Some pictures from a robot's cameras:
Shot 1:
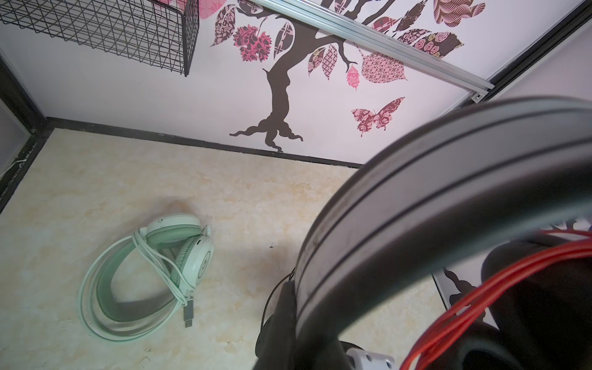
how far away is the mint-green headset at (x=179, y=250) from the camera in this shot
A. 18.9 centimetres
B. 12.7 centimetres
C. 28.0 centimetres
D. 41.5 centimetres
D

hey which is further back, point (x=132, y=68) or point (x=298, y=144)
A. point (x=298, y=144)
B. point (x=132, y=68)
A

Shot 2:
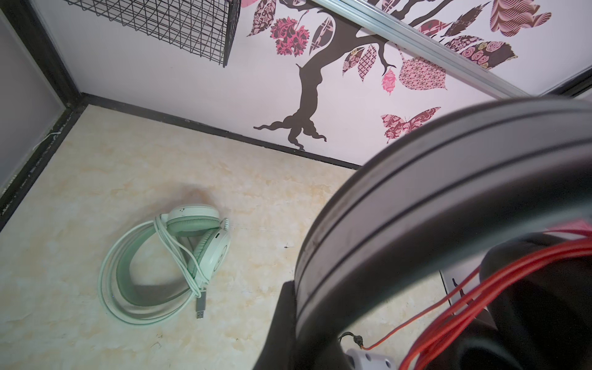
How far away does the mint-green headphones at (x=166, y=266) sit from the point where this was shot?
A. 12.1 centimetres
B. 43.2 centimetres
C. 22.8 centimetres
B

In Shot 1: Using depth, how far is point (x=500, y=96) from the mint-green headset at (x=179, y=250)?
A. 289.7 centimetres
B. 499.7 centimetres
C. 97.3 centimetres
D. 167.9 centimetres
C

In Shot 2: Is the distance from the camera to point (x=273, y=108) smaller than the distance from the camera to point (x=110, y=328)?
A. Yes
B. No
B

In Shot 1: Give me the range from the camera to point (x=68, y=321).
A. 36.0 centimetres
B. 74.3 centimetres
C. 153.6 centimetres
A

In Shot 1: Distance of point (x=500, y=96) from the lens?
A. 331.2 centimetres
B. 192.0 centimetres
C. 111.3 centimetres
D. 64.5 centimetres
D

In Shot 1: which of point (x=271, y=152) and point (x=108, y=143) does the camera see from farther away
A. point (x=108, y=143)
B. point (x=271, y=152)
B

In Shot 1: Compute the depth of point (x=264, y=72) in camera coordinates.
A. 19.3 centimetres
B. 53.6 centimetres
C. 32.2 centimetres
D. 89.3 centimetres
B

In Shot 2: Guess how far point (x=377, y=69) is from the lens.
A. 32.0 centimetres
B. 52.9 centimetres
B

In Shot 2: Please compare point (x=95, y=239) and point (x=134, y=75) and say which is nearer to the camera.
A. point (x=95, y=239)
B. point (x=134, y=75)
A

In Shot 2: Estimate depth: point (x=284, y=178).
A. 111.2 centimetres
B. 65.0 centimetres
B

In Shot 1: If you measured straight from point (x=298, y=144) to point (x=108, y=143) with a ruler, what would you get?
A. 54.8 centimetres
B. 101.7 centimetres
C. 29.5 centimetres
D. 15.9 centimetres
A

